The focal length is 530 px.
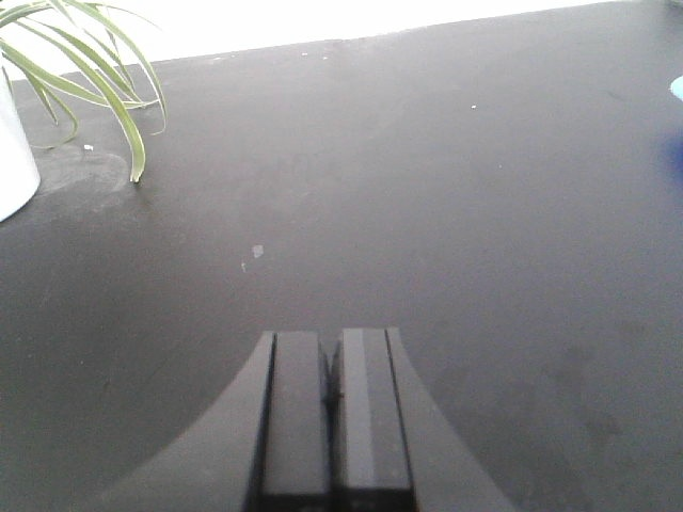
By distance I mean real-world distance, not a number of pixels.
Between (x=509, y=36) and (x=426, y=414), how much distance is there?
2.170 feet

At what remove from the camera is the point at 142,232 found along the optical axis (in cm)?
41.8

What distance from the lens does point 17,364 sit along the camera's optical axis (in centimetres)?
31.7

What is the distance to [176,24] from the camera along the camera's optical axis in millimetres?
761

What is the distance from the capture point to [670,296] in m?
0.291

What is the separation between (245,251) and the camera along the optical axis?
380mm

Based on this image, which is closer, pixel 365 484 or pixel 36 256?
pixel 365 484

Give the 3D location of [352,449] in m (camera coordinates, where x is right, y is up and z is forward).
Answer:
(0.004, -0.034, 0.082)

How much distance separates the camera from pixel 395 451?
81 mm

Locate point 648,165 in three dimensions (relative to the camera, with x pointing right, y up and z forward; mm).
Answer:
(237, 50, 395)

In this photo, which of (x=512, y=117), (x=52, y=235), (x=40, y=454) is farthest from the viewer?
(x=512, y=117)

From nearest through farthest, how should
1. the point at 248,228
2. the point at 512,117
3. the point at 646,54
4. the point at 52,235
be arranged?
the point at 248,228 < the point at 52,235 < the point at 512,117 < the point at 646,54

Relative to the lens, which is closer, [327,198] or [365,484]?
[365,484]

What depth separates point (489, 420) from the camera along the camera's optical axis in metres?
0.245

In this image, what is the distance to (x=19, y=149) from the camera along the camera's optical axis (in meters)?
0.477

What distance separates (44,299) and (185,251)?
0.323ft

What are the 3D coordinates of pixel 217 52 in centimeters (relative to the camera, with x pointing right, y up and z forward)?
(-16.3, 26.2, 77.0)

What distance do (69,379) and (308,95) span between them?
0.401 m

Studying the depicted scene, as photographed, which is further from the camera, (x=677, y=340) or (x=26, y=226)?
(x=26, y=226)

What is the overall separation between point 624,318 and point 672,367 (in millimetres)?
35

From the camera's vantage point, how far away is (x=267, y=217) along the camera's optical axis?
1.349 ft

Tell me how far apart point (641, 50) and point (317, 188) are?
40.6 cm

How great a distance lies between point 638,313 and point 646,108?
0.262 metres
